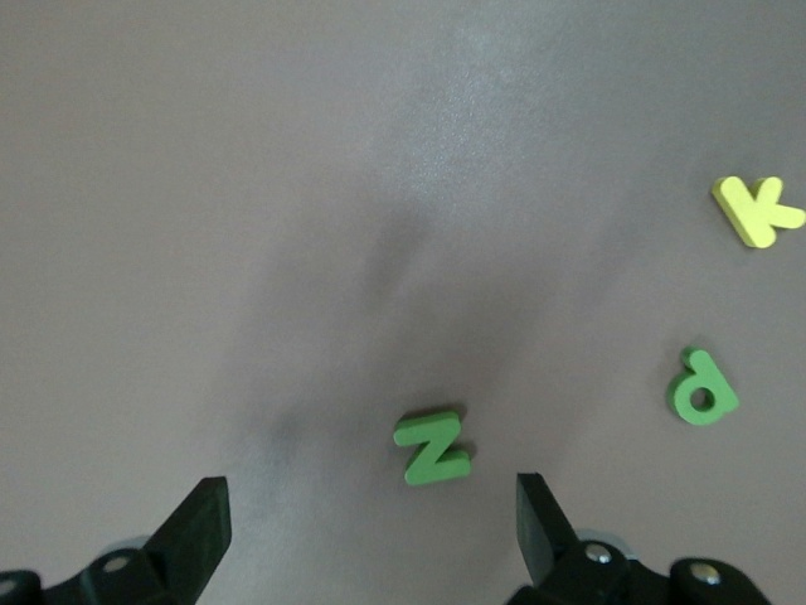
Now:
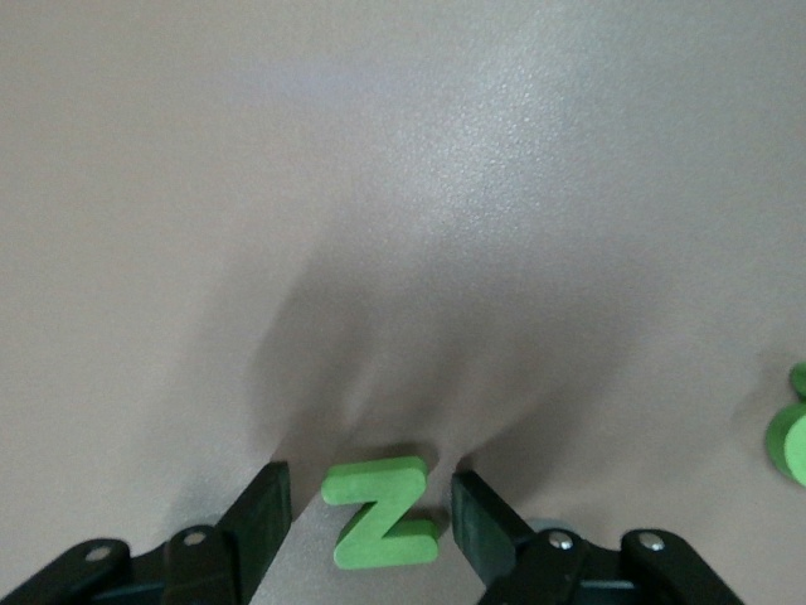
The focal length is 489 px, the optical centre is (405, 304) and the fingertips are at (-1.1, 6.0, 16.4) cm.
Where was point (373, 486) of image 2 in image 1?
[427, 432]
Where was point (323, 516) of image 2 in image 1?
[396, 452]
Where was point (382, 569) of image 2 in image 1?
[437, 482]
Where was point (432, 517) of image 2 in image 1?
[466, 448]
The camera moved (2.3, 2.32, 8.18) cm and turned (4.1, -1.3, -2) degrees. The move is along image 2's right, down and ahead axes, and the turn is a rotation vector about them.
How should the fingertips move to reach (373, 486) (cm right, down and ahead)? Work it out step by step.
In image 1: (427, 432)
Lens distortion: small
With the camera's turn undone = (427, 432) rotated by (-4.1, 1.3, 2) degrees = (434, 471)
Disparity in x = 434 − 373 = 61 px
Pixels from centre = 434 − 405 = 29 px
Depth = (focal length × move right − pixels from centre × move ahead) ÷ disparity = (489 × 2.3 − 29 × 8.18) ÷ 61 = (1124.7 − 237.22) ÷ 61 = 887.48 ÷ 61 = 14.5 cm
Right of the camera = (x − centre x) × depth ÷ focal length = (373 − 405) × 14.5 ÷ 489 = -0.9 cm
Down from the camera = (y − centre y) × depth ÷ focal length = (486 − 304) × 14.5 ÷ 489 = 5.4 cm
Offset = (right, down, depth) − fingertips = (-0.9, 5.4, 14.5) − (-1.1, 6.0, 16.4) = (0.2, -0.6, -1.9) cm
Between the fingers? yes
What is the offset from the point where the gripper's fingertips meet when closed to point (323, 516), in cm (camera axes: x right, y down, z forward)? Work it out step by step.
In image 1: (396, 452)
Lens distortion: small
With the camera's turn undone = (396, 452) rotated by (-4.1, 1.3, 2) degrees = (401, 491)
Disparity in x = 401 − 323 = 78 px
Pixels from centre = 401 − 405 = -4 px
Depth = (focal length × move right − pixels from centre × move ahead) ÷ disparity = (489 × 2.3 − (-4) × 8.18) ÷ 78 = (1124.7 − (-32.72)) ÷ 78 = 1157.42 ÷ 78 = 14.8 cm
Right of the camera = (x − centre x) × depth ÷ focal length = (323 − 405) × 14.8 ÷ 489 = -2.5 cm
Down from the camera = (y − centre y) × depth ÷ focal length = (516 − 304) × 14.8 ÷ 489 = 6.4 cm
Offset = (right, down, depth) − fingertips = (-2.5, 6.4, 14.8) − (-1.1, 6.0, 16.4) = (-1.4, 0.4, -1.6) cm
Between the fingers? yes
